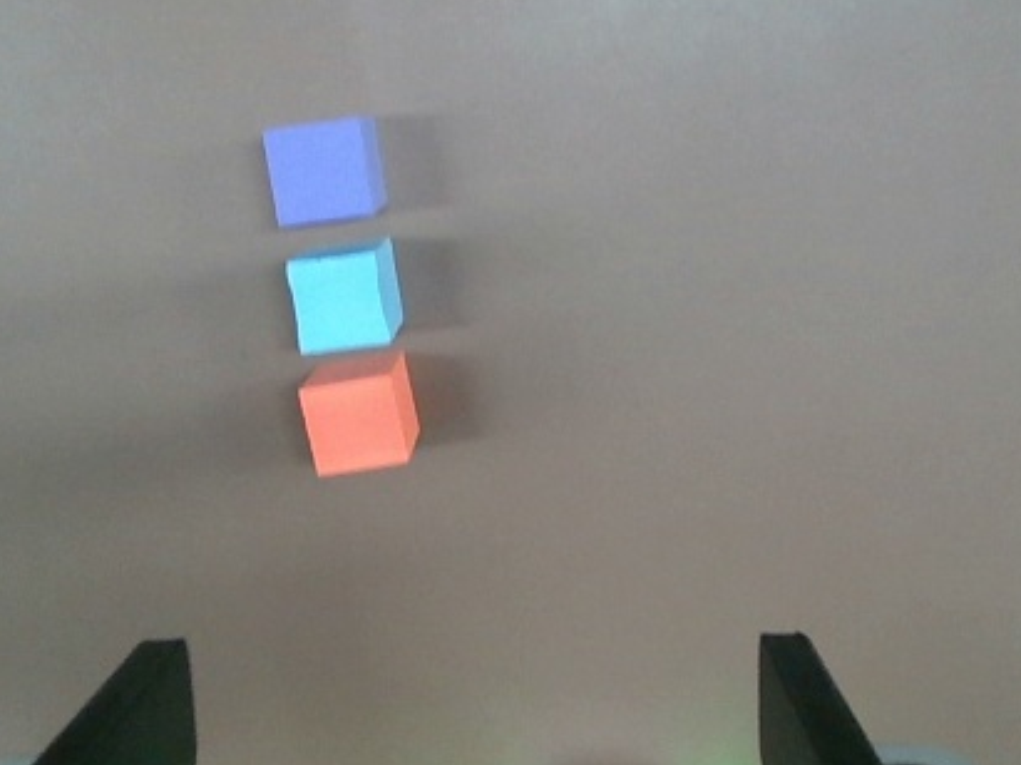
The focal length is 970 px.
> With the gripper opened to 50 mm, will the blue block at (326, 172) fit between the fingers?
no
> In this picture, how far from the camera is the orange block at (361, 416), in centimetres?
63.3
